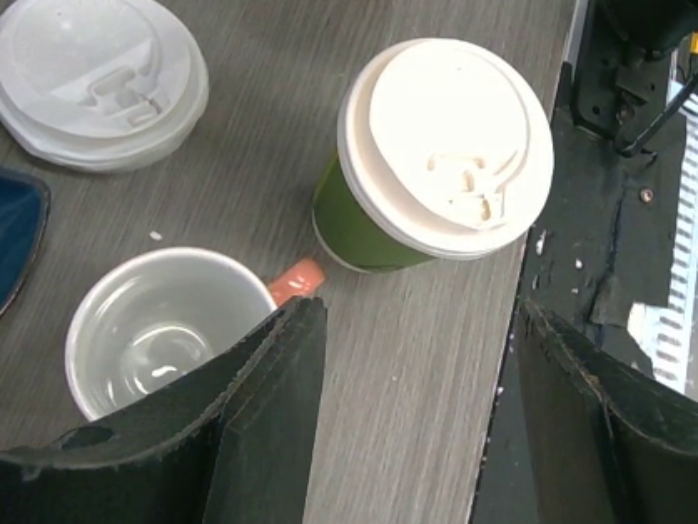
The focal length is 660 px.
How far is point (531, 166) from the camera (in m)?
0.258
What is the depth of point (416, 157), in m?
0.236
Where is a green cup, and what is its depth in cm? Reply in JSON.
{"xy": [438, 174], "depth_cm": 23.9}
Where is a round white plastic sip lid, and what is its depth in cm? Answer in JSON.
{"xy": [96, 77], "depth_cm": 28.4}
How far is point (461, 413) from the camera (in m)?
0.343
